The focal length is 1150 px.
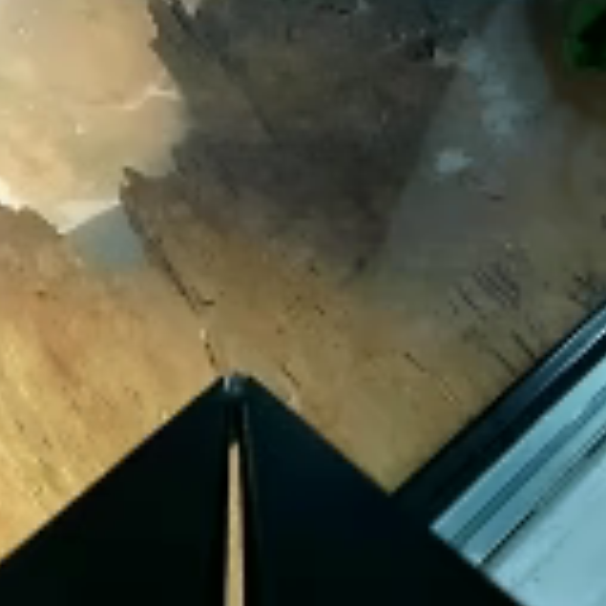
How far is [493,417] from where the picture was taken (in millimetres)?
695

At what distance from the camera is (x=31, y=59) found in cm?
58.7

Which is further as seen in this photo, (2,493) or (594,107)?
(594,107)

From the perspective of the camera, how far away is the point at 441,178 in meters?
0.714

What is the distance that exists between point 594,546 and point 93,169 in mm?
370

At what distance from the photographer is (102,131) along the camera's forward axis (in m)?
0.601

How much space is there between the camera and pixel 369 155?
0.689 m

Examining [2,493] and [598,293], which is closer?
[2,493]

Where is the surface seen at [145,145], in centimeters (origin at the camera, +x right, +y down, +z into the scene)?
(-8.5, -8.5, 61.3)

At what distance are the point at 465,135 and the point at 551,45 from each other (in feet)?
0.360

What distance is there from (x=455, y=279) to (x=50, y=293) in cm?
25.8

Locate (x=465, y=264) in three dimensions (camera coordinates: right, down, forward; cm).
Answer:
(9.8, -2.4, 71.0)

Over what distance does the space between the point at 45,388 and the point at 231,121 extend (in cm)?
19.0

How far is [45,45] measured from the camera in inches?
23.33

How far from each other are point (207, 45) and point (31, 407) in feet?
0.765

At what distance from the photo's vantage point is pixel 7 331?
55.2 cm

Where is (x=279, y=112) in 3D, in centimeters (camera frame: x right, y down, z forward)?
(-1.4, -11.1, 66.2)

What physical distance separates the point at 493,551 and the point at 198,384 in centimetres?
19.8

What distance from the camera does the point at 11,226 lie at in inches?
22.21

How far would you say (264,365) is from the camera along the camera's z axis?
623 mm
